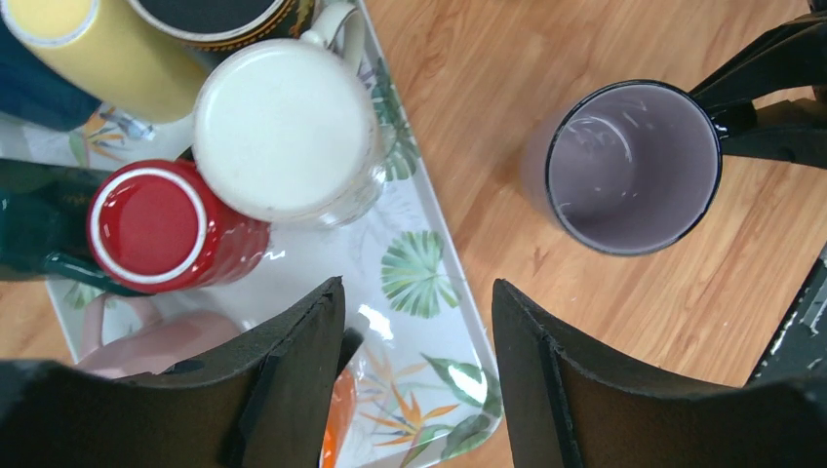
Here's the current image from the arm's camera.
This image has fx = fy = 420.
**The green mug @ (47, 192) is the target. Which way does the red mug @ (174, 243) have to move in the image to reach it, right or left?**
left

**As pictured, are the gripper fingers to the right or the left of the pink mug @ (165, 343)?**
right

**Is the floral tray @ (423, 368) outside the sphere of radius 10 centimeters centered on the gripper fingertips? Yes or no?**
yes

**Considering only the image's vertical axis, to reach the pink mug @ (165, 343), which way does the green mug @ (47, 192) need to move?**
down

